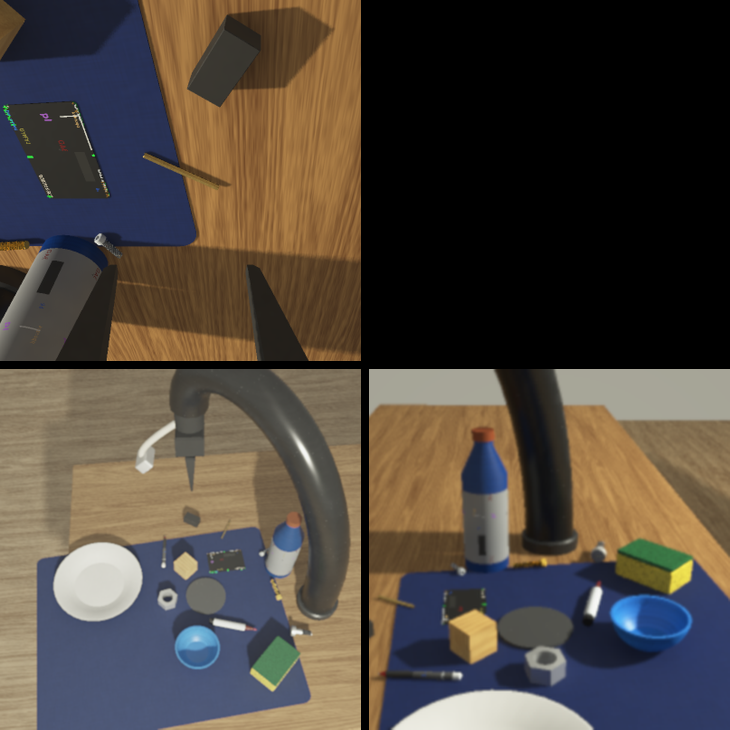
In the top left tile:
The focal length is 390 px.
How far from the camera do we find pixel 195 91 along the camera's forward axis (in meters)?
0.211

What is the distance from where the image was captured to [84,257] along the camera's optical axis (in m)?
0.336

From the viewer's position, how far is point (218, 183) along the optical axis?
0.914 ft

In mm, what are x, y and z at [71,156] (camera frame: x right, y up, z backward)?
(-79, 18, -282)

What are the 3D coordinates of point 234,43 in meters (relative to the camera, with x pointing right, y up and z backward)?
(0.026, 0.067, -0.190)

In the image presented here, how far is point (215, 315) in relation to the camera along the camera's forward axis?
0.397 m

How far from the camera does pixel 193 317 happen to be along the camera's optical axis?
40.8 cm

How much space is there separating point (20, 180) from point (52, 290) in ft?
0.297

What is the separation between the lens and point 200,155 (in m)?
0.265

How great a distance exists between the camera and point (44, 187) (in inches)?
12.16

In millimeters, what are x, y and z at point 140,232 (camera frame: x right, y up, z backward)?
(-33, -44, -328)

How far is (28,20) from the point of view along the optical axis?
0.220 metres

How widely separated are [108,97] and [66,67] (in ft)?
0.098

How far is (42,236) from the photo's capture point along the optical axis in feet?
1.162
